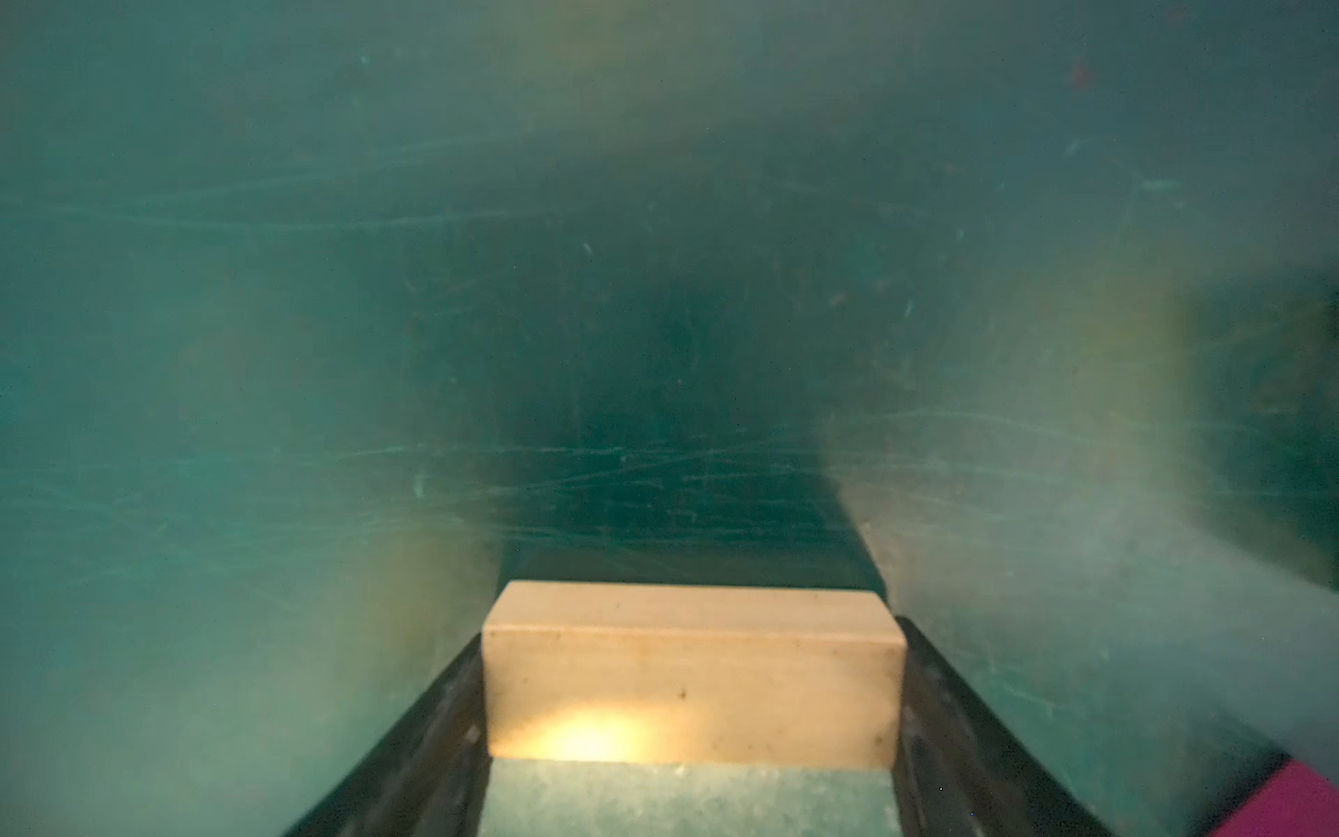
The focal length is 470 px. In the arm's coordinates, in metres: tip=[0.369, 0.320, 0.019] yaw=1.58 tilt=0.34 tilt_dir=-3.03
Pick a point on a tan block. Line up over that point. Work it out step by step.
Tan block: pixel (625, 672)
Going straight down, the gripper lands at: (669, 655)
Offset right in the picture ≈ -0.008 m
Offset up in the picture ≈ 0.005 m (measured in the arm's xy plane; from this camera angle, the point appears below the landing spot)
Picture right, in the arm's axes = (cos(yaw), sin(yaw)) = (cos(1.58), sin(1.58)) = (-0.009, 1.000)
Picture up, in the arm's axes = (-sin(yaw), cos(yaw)) = (-1.000, -0.009)
Move = offset right × picture right + offset up × picture up = -0.008 × (-0.009, 1.000) + 0.005 × (-1.000, -0.009) = (-0.005, -0.008) m
Goal = tip + move = (0.369, 0.320) + (-0.005, -0.008) = (0.364, 0.312) m
Length of the move = √((-0.005)² + (-0.008)²) = 0.009 m
Lined up to begin with (within 0.02 m)? 0.009 < 0.02, so yes
